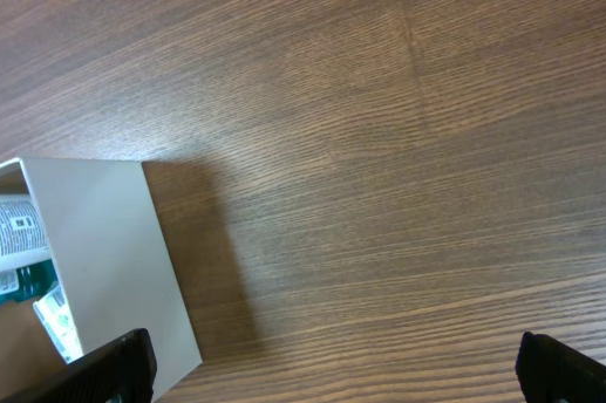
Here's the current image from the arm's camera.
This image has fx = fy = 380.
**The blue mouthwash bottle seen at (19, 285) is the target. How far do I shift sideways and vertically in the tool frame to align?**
0.277 m left and 0.119 m down

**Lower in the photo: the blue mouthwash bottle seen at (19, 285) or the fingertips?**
the fingertips

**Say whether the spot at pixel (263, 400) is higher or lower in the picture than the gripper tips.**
lower

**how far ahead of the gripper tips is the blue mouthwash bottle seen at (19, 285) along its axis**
0.188 m

